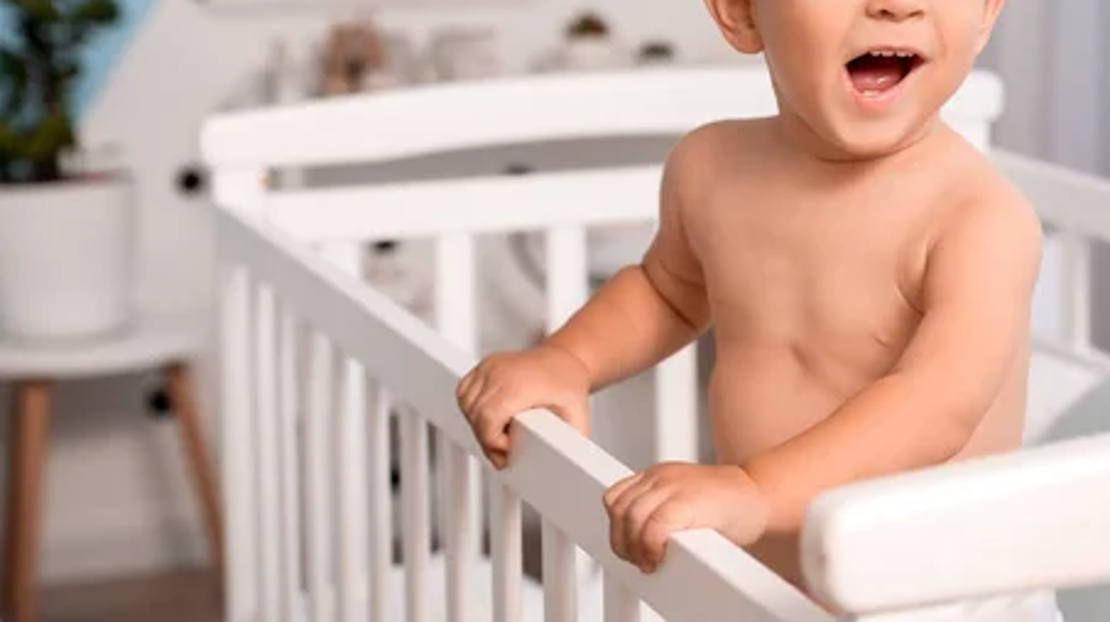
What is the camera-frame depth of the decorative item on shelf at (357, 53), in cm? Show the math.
Edges: (352, 20), (352, 94)
Real span across the view ≈ 9.9 cm
Span in the image = 94 - 20 = 74 px
Focal length ≈ 2080 px
Distance from the camera = focal length * real span / span in the image = 2080 * 9.9 / 74 = 278.3 cm
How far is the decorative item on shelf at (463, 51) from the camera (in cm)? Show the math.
Edges: (427, 54), (498, 54)
Real span across the view ≈ 9.7 cm
Span in the image = 498 - 427 = 71 px
Distance from the camera = focal length * real span / span in the image = 2080 * 9.7 / 71 = 284.2 cm
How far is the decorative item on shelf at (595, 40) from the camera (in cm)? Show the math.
Edges: (557, 53), (632, 53)
Real span across the view ≈ 10.5 cm
Span in the image = 632 - 557 = 75 px
Distance from the camera = focal length * real span / span in the image = 2080 * 10.5 / 75 = 291.2 cm
